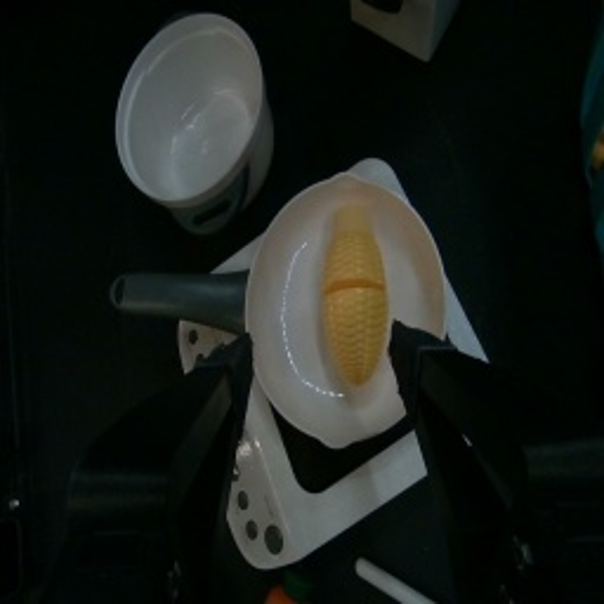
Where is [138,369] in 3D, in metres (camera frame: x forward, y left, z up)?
(0.296, 0.133, -0.042)

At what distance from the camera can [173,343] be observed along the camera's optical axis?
295 mm

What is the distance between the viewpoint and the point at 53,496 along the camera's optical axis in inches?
11.36

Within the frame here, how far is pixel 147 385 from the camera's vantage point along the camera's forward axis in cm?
29.2

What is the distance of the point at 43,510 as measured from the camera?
28.7cm

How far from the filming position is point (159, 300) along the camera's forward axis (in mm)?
253

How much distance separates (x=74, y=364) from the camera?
31.0cm

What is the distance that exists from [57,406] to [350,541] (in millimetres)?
249

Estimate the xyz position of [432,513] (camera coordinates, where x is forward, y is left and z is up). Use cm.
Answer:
(23.3, -8.2, -10.1)

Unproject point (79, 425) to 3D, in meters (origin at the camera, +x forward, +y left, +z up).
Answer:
(0.297, 0.182, -0.076)

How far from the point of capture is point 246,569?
250mm

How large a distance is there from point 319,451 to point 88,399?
0.638 feet

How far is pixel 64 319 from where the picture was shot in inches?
12.68

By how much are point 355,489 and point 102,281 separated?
248mm

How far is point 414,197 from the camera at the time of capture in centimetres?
27.8
